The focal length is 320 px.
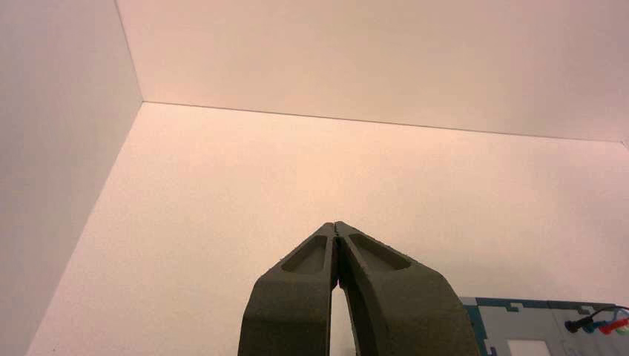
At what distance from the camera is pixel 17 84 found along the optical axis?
355 mm

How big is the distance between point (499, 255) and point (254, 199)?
1.394 ft

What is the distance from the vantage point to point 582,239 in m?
0.578

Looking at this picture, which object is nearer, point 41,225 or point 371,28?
point 41,225

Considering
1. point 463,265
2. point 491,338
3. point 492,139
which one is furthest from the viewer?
point 492,139

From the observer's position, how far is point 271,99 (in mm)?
660

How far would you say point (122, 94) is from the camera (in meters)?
0.579

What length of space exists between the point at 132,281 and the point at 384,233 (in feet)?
1.268

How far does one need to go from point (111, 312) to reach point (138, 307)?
3.2 centimetres

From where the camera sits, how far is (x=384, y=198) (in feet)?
1.913

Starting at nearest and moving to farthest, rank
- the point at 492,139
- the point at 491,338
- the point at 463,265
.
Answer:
the point at 491,338 < the point at 463,265 < the point at 492,139

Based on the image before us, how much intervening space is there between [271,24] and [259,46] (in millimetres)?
46

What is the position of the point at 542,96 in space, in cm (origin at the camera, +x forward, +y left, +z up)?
(67.2, -48.5, 17.5)

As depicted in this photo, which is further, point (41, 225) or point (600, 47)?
point (600, 47)

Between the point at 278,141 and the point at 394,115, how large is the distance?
10.27 inches

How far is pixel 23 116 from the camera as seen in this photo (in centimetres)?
36.5

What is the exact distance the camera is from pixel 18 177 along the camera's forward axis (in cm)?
36.4

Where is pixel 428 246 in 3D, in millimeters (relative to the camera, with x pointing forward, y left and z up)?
(532, -191, -113)

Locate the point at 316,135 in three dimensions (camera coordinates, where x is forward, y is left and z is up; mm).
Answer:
(661, -6, 89)

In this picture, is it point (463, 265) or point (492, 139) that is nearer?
point (463, 265)

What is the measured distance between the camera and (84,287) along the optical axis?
1.417 feet

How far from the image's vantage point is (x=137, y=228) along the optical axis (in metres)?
0.493

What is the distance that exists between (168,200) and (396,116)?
0.487 meters
